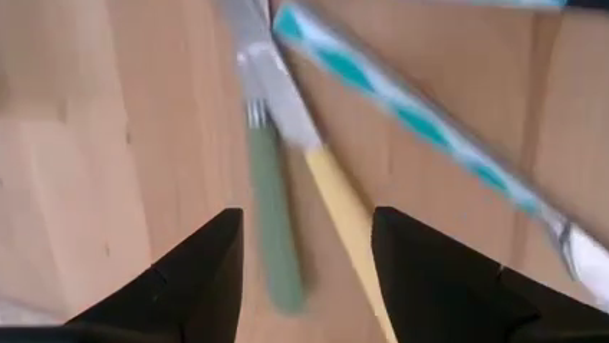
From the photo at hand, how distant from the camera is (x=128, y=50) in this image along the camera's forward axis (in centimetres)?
23.5

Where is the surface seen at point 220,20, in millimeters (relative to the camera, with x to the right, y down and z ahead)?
(-39, -69, 209)

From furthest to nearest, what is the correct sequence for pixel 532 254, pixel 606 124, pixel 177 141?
pixel 177 141 > pixel 532 254 > pixel 606 124

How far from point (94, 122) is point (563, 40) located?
0.765 ft

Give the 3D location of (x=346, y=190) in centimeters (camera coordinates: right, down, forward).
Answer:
(1.9, 0.8, 21.4)

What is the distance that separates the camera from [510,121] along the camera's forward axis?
180mm

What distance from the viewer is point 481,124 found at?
0.184 metres

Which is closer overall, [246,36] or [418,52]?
[418,52]

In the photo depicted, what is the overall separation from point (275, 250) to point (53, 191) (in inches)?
6.45

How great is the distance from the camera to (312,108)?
207 mm

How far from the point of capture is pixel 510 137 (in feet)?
0.596

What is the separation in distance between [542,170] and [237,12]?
0.459ft

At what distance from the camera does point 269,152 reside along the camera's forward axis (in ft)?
0.729

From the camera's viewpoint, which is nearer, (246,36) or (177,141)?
(246,36)

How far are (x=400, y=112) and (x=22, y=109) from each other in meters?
0.239

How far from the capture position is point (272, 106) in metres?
0.213

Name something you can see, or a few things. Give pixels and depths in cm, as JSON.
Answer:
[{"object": "yellow handle", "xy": [339, 214], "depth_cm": 22.0}, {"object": "pale green handle", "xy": [273, 214], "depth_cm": 23.4}]

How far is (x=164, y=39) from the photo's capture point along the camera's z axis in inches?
8.83
